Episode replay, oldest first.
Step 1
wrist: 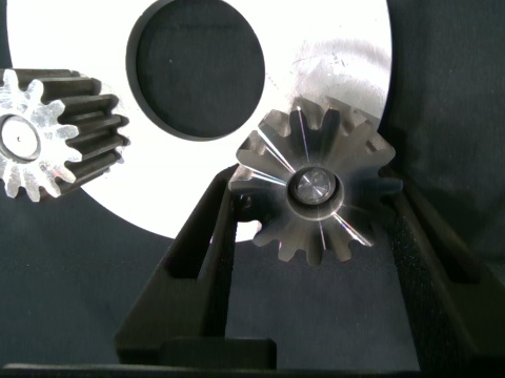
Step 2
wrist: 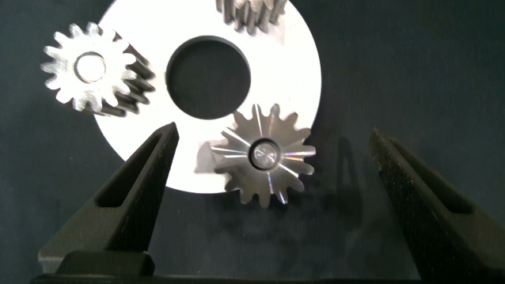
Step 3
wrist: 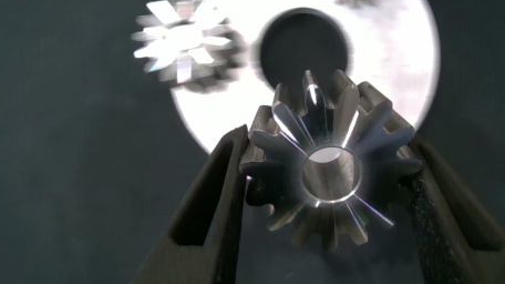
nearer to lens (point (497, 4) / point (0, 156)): point (497, 4)
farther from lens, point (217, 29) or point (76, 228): point (76, 228)
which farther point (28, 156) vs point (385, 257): point (28, 156)
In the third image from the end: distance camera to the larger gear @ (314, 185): 0.10 metres
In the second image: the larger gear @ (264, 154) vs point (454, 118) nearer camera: the larger gear @ (264, 154)
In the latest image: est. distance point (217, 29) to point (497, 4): 0.15 metres
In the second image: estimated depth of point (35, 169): 0.15 metres
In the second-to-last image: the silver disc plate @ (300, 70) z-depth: 0.16 metres
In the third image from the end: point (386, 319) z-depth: 0.16 metres
